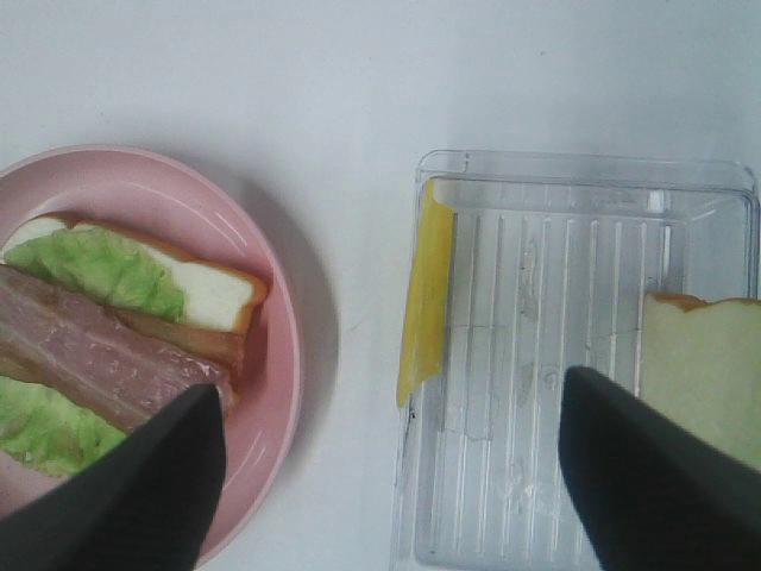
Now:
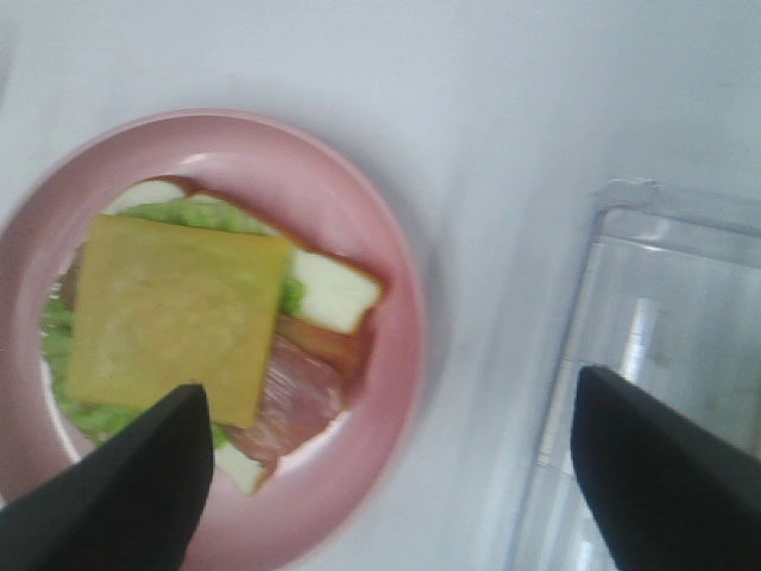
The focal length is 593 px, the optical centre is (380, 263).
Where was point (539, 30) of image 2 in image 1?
[375, 27]
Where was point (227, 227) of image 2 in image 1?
[105, 250]
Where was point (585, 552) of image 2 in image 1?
[487, 503]
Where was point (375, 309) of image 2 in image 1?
[260, 306]
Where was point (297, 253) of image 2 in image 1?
[174, 265]
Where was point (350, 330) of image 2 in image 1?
[234, 327]
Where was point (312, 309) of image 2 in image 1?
[195, 313]
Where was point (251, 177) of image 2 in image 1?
[131, 202]
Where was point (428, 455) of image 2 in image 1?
[331, 434]
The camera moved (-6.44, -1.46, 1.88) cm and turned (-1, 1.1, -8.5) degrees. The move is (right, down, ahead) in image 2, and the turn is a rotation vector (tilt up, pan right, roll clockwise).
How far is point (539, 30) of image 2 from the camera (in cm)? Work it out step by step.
Match in image 1: (375, 27)
Lens distortion: small
With the camera's turn undone = (375, 27) rotated by (1, -1.1, 8.5) degrees = (400, 16)
Parallax in x = 400 - 539 = -139 px
Pixels from centre = 400 - 380 = 20 px
Depth = (focal length * move right - pixels from centre * move ahead) / parallax = (593 * (-6.44) - 20 * 1.88) / (-139) = (-3818.92 - 37.6) / (-139) = -3856.52 / (-139) = 27.7 cm
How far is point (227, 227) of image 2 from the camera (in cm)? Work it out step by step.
Match in image 1: (105, 250)
Lens distortion: small
With the camera's turn undone = (105, 250) rotated by (1, -1.1, 8.5) degrees = (97, 198)
Parallax in x = 97 - 227 = -130 px
Pixels from centre = 97 - 380 = -283 px
Depth = (focal length * move right - pixels from centre * move ahead) / parallax = (593 * (-6.44) - (-283) * 1.88) / (-130) = (-3818.92 - (-532.04)) / (-130) = -3286.88 / (-130) = 25.3 cm
